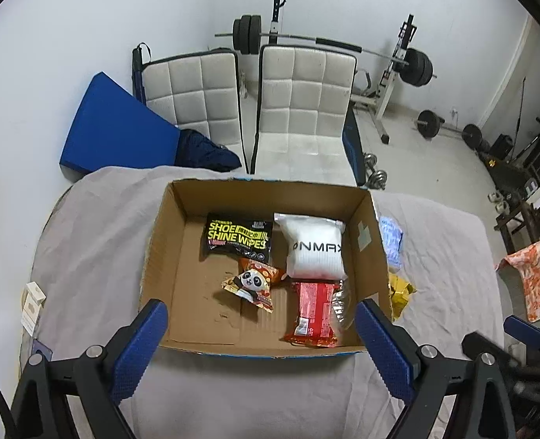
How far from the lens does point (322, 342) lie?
0.333 m

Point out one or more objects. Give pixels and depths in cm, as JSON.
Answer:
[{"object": "open cardboard box", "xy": [165, 248], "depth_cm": 35.1}, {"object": "red packet", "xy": [313, 312], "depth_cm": 34.3}, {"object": "white pouch", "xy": [313, 248], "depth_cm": 36.6}, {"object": "pale blue pack", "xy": [392, 240], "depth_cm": 41.4}, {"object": "blue mat", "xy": [110, 130], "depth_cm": 54.3}, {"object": "yellow packet", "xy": [401, 292], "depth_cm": 34.8}]

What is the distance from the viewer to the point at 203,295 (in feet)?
1.232

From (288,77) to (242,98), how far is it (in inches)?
46.78

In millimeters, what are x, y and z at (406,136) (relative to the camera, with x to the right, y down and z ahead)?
(1285, -791, 1897)

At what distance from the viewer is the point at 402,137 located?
187.3 cm

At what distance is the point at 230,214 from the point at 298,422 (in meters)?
0.384

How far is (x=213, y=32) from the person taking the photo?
4.823 feet

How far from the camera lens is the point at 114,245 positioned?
0.395m

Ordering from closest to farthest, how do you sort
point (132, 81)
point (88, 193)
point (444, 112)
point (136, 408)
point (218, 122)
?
1. point (136, 408)
2. point (88, 193)
3. point (132, 81)
4. point (218, 122)
5. point (444, 112)

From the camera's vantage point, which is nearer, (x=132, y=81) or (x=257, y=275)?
(x=257, y=275)

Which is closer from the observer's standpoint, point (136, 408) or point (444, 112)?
point (136, 408)

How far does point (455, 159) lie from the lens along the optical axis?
185.2 cm

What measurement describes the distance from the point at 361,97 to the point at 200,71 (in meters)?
1.674

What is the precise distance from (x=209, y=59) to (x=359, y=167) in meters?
1.078

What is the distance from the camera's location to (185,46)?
1.064 m

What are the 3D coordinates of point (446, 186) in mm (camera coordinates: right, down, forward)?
(1487, -297, 1613)

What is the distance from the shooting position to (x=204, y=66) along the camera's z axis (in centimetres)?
73.4
